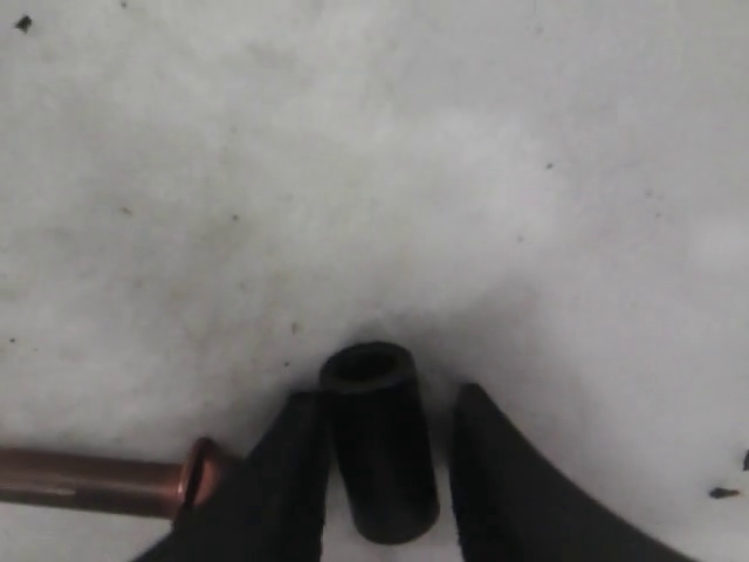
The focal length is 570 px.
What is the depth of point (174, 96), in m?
0.089
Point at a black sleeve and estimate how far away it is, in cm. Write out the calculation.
Location: (377, 438)
Edges: (335, 453), (429, 433)
Apparent size = √((429 − 335)² + (453 − 433)²) = 96 px
Actual size ≈ 1.7 cm
Distance = focal length × actual size / apparent size = 570 × 1.7 / 96 = 10.1 cm
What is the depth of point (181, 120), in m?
0.090
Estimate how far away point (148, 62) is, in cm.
8.6
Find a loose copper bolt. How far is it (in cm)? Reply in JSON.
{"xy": [95, 482], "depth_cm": 10.4}
